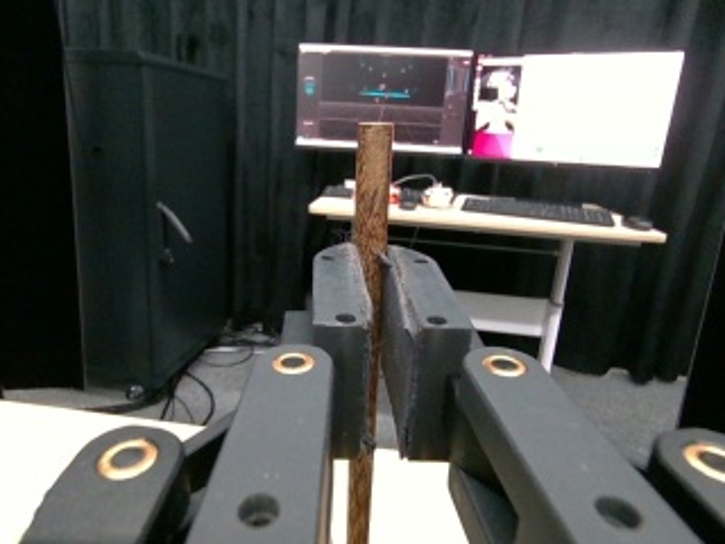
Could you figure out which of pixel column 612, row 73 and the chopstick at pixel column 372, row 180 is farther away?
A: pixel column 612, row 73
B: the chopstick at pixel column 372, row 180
A
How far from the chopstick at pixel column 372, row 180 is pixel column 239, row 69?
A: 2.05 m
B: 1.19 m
A
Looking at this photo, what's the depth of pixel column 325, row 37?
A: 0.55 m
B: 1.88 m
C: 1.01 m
B
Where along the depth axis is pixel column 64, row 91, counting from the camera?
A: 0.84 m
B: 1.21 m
B
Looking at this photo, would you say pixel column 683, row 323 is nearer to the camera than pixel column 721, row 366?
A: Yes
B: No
B
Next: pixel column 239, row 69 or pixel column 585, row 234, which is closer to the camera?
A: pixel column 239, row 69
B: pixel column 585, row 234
B
